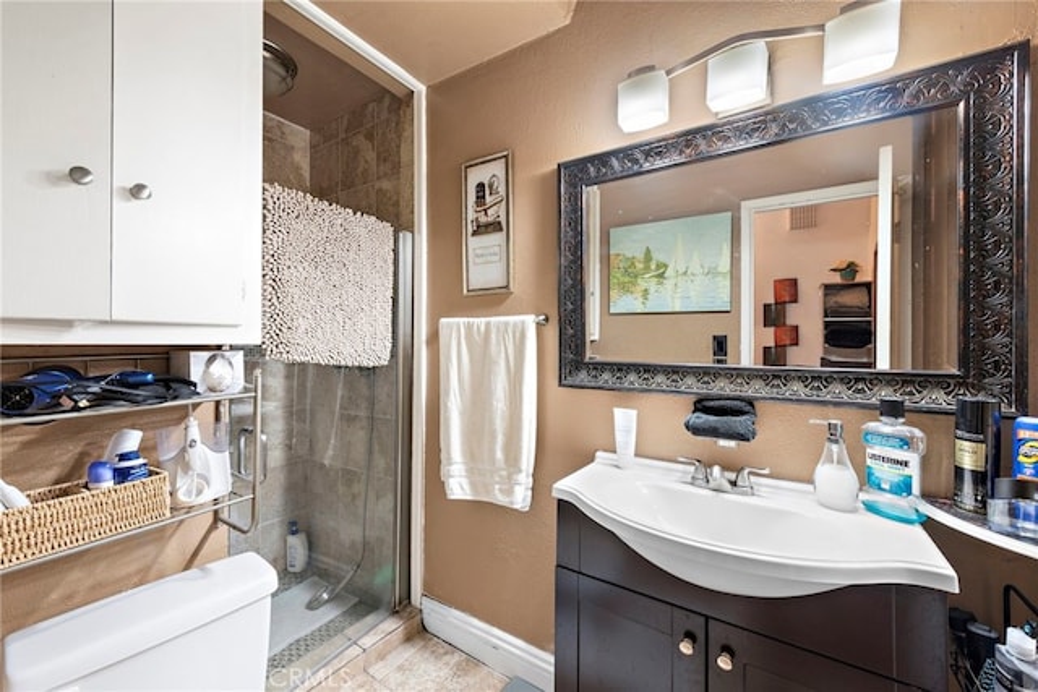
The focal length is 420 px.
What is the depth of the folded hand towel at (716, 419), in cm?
103.8
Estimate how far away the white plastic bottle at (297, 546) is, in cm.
182.6
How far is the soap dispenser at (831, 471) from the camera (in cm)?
89.9
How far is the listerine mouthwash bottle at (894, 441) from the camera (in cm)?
85.4
